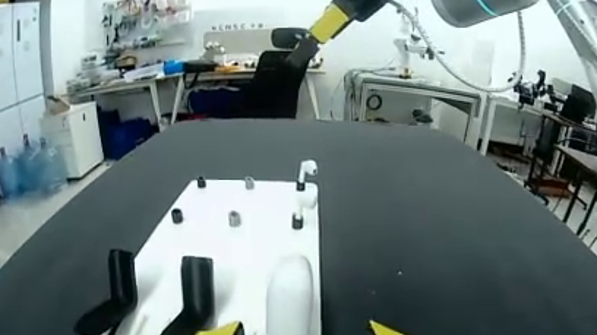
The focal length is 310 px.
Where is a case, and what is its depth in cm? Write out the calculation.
Pixel: (288, 302)
Edge pixels: (265, 305), (312, 305)
Size in the image = 312 - 265 = 47 px
True size ≈ 2.3 cm
Distance = focal length × true size / size in the image = 310 × 2.3 / 47 = 15.2 cm
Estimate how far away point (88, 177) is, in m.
2.22
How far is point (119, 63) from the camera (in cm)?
266.7
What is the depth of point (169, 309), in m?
0.20
